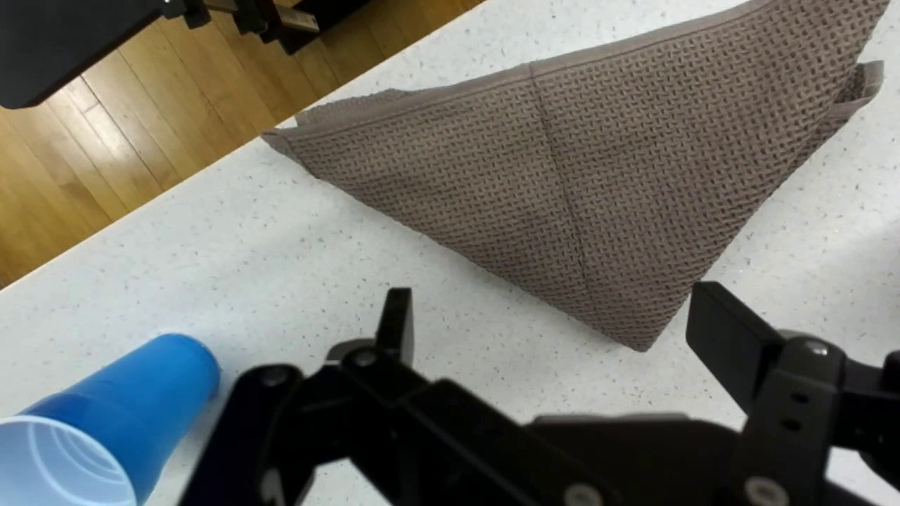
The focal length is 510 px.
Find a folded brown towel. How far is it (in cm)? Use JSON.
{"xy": [563, 169], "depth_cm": 28.6}
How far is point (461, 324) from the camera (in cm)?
34.4
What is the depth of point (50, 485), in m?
0.304
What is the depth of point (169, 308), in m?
0.362
